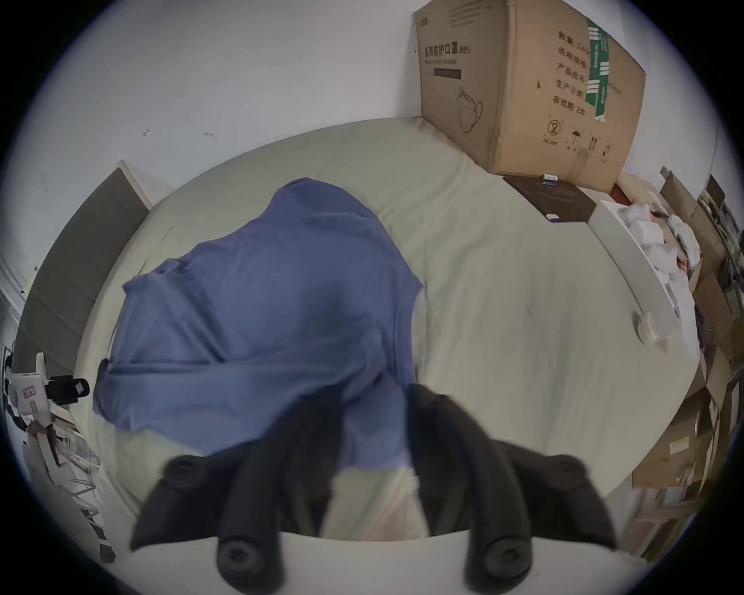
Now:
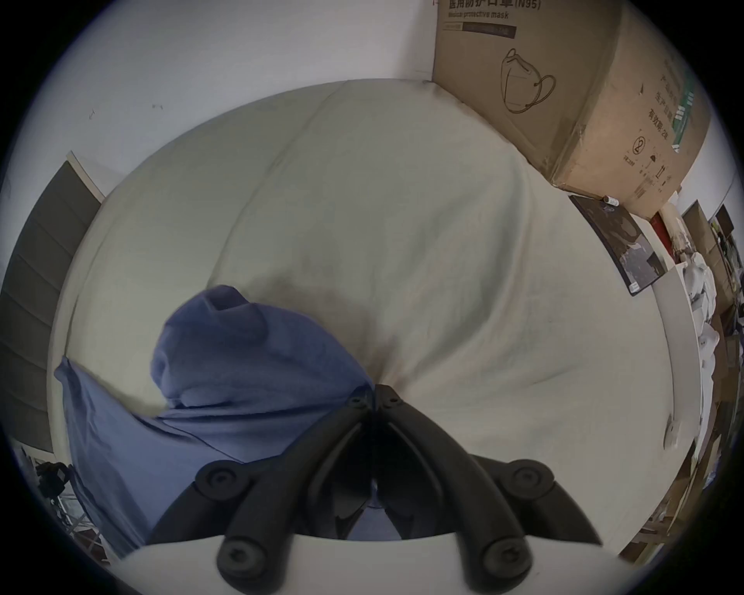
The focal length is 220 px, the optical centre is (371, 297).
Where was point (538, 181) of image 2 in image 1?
[475, 171]
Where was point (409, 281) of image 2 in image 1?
[386, 212]
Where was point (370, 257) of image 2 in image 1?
[370, 206]
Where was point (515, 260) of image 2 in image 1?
[443, 203]
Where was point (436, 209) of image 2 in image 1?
[403, 188]
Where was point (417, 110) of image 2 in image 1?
[403, 141]
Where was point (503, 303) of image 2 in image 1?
[432, 217]
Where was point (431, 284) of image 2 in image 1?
[396, 212]
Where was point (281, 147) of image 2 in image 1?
[321, 166]
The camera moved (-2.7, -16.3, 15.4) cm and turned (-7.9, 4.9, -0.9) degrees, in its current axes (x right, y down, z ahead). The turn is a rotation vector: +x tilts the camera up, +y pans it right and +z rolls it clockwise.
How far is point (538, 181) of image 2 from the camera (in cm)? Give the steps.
In image 1: (475, 171)
Lens distortion: too large to triangulate
Depth by eye ≈ 20.9 cm
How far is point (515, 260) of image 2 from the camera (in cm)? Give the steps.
In image 1: (443, 203)
Lens distortion: too large to triangulate
Depth by eye ≈ 15.4 cm
